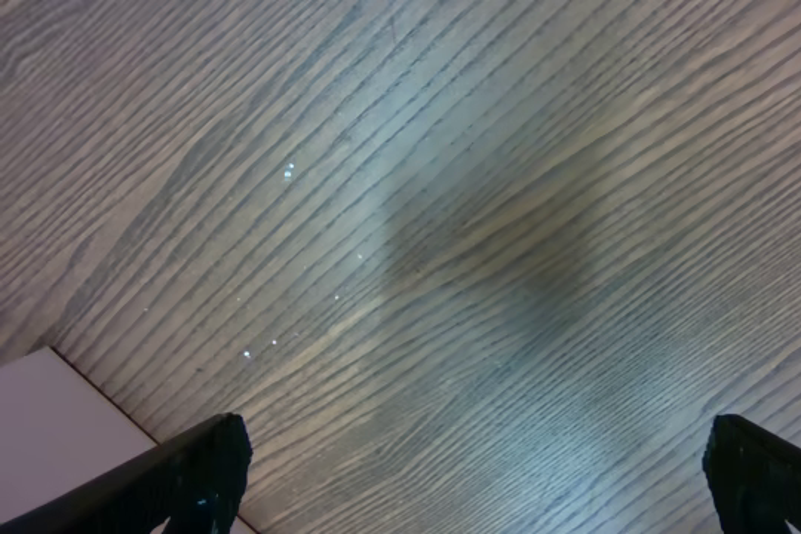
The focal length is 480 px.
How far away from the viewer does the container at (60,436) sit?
Approx. 0.240 meters.
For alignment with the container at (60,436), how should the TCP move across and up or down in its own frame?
0.207 meters to the left and 0.107 meters down.
